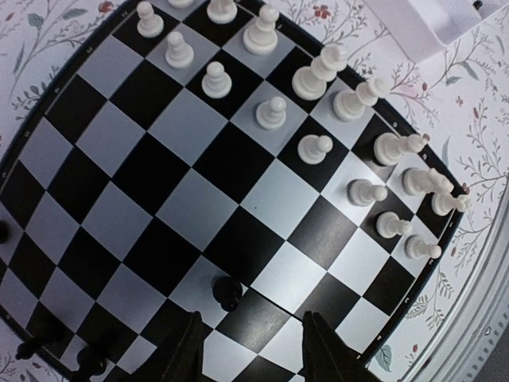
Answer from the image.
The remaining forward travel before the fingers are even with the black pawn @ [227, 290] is 33 mm.
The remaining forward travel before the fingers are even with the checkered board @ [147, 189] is 58 mm.
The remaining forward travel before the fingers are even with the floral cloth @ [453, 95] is 136 mm.
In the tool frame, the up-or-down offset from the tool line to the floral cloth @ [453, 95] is 81 mm up.
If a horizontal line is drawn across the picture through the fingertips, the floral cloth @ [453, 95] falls above it.
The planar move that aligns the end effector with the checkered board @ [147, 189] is 55 mm left and 28 mm up.
